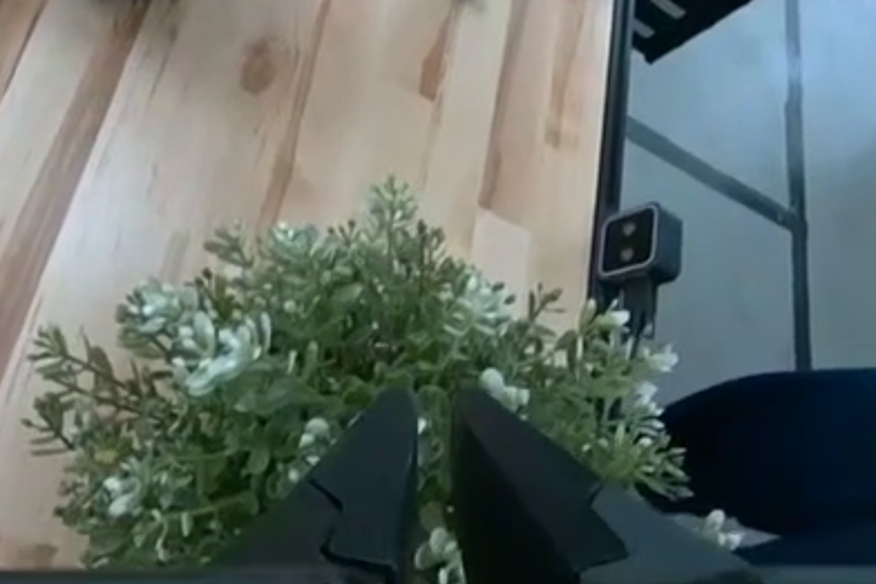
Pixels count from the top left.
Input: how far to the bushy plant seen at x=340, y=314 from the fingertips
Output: 84 millimetres.
